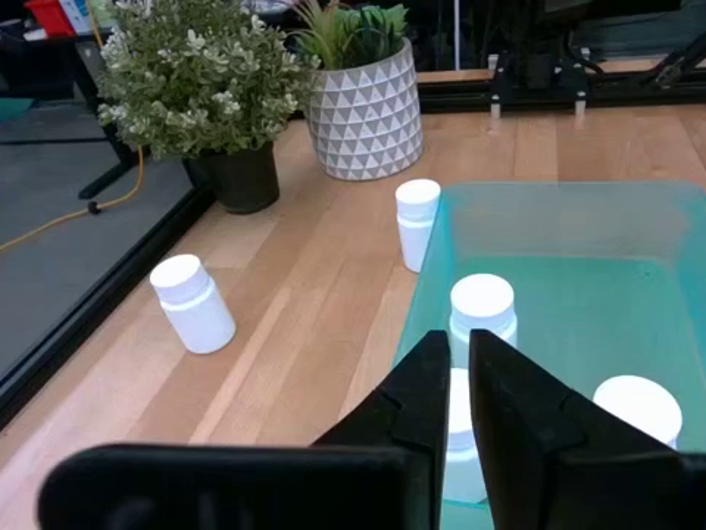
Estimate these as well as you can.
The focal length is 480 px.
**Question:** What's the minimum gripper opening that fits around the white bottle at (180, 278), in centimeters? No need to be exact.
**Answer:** Around 4 cm across.

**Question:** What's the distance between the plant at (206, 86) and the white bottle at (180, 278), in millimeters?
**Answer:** Looks like 174 mm.

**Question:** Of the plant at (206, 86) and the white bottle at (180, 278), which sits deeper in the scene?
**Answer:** The farther one is the plant.

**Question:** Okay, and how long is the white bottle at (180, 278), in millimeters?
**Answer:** About 78 mm, I think.

